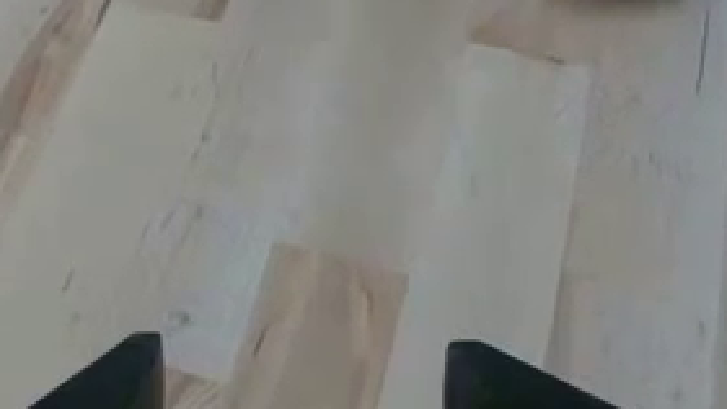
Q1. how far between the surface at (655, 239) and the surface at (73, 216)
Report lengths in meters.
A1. I get 0.184 meters.

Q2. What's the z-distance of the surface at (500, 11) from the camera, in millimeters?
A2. Looks like 312 millimeters.

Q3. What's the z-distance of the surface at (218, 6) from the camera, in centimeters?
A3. It's about 30.8 centimeters away.

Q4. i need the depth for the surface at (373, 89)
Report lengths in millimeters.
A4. Looks like 295 millimeters.

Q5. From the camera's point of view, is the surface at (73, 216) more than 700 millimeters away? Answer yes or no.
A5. No.

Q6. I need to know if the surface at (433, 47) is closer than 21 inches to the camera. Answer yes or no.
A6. Yes.

